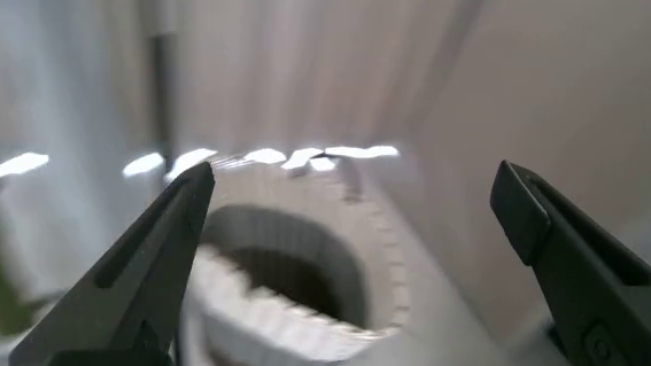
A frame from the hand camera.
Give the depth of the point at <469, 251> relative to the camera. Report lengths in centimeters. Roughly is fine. 132 centimeters
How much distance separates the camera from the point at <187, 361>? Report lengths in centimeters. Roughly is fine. 90 centimeters
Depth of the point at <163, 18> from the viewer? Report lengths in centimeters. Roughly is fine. 110 centimeters
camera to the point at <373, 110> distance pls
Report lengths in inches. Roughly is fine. 64 inches
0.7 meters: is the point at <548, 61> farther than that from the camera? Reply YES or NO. YES
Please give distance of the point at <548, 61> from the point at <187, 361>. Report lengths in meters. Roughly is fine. 1.27 meters
